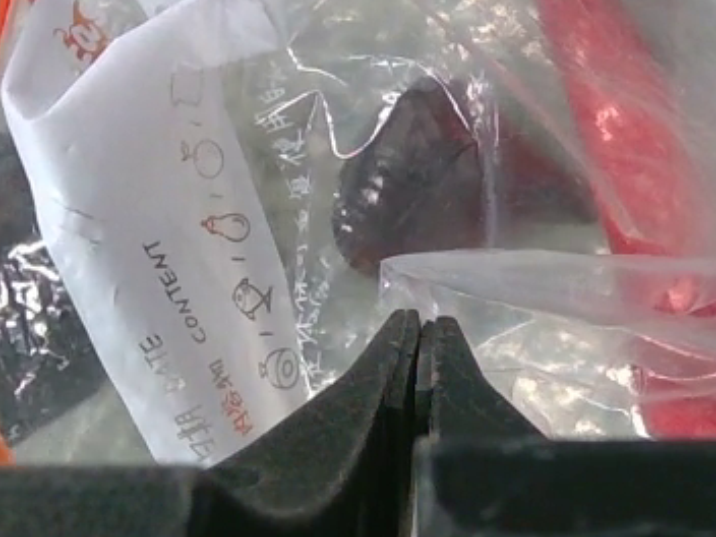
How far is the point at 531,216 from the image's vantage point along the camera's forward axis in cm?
20.3

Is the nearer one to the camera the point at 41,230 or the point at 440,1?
the point at 41,230

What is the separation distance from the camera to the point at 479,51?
209 millimetres

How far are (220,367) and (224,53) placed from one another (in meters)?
0.073

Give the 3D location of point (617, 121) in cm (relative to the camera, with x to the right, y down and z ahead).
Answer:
(6.3, -3.6, 18.6)

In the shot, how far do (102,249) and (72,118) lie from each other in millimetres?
29

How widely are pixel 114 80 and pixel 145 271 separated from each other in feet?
0.138

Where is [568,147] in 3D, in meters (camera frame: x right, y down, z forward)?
(0.053, -0.031, 0.196)

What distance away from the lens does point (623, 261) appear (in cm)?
18.4

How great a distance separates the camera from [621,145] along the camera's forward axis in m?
0.186

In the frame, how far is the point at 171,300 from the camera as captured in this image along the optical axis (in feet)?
0.573

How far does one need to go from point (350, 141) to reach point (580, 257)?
0.221 feet

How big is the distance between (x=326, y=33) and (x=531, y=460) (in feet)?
0.668

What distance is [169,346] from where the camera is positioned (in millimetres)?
173

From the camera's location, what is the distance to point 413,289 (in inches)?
7.96

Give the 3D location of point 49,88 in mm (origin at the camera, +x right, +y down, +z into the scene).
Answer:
(-66, -39, 180)

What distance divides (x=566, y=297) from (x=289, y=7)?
0.115 metres

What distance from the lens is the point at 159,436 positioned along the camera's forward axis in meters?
0.169

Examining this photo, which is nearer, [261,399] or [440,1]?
[261,399]

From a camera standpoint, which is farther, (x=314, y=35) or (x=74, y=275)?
(x=314, y=35)

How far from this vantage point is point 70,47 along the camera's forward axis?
0.607 ft
